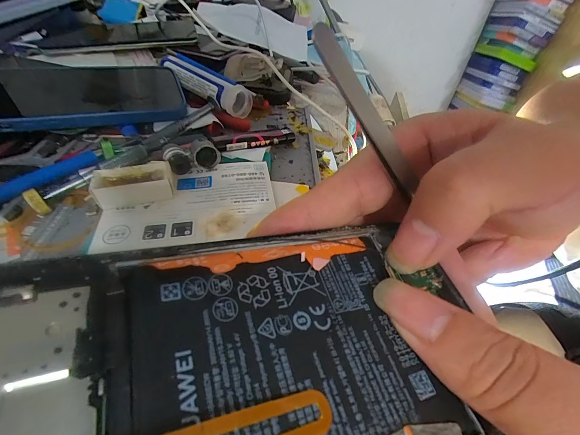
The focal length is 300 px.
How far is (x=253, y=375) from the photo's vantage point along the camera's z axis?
0.071m

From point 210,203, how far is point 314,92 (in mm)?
264

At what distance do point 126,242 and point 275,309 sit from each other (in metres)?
0.133

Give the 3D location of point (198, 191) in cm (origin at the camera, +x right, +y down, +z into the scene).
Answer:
(-6.6, -1.9, 21.4)

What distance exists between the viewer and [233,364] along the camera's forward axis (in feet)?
0.234

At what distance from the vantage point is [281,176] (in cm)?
25.1

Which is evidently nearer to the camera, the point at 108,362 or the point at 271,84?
the point at 108,362

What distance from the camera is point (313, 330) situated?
0.083 meters

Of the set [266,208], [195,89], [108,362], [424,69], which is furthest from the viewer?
[424,69]

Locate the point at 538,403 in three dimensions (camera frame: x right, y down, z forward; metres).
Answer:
(0.055, 0.041, 0.065)

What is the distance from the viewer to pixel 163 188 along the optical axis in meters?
0.199

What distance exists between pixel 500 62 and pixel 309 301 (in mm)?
975

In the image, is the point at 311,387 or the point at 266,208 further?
the point at 266,208

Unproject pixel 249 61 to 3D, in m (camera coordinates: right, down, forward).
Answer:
(-0.045, -0.175, 0.330)

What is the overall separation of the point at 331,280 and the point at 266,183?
0.140 m

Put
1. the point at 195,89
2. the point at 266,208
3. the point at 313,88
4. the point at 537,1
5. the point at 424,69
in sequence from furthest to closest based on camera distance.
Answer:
1. the point at 424,69
2. the point at 537,1
3. the point at 313,88
4. the point at 195,89
5. the point at 266,208

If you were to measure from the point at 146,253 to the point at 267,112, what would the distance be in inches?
10.99

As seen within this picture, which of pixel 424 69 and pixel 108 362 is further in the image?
pixel 424 69

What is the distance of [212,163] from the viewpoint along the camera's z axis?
231 mm

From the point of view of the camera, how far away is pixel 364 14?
849mm

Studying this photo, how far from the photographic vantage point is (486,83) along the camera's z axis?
792 mm

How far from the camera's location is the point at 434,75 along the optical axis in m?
0.914

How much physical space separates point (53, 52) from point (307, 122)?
0.915ft
